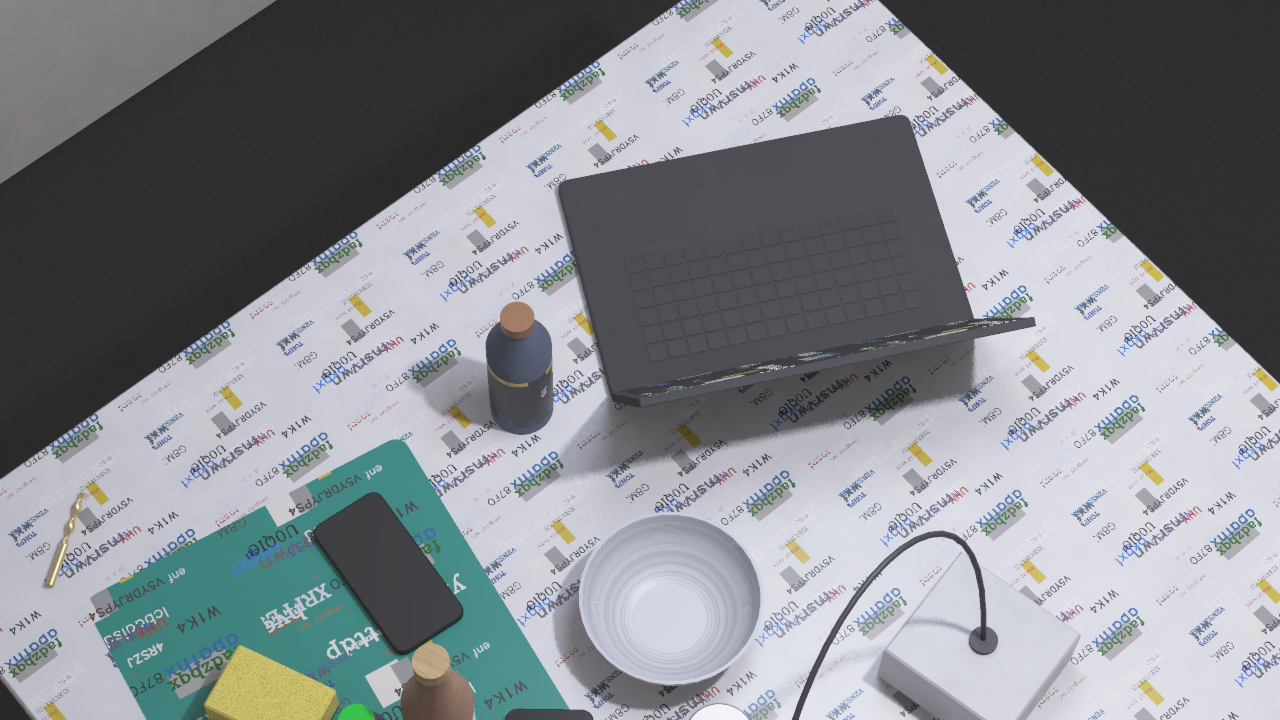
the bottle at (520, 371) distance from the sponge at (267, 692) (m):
0.35
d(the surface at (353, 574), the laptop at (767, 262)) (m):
0.49
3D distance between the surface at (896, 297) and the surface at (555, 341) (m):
0.32
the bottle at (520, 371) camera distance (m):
2.45
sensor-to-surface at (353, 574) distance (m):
2.49
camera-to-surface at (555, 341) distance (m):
2.61
